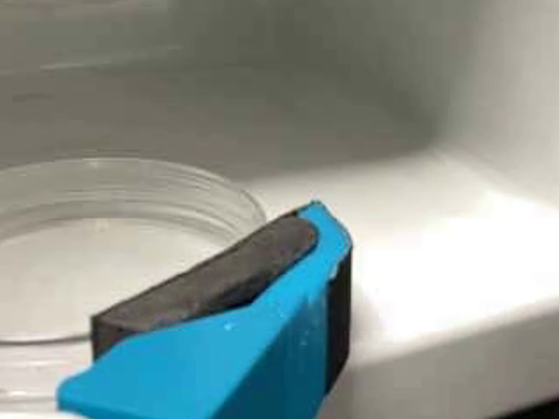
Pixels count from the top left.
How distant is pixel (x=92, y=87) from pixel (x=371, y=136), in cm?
14.8 cm
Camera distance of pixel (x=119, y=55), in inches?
16.8 in
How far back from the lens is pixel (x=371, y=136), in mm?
329 mm
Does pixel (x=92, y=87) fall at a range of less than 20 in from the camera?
yes
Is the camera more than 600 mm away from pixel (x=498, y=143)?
no
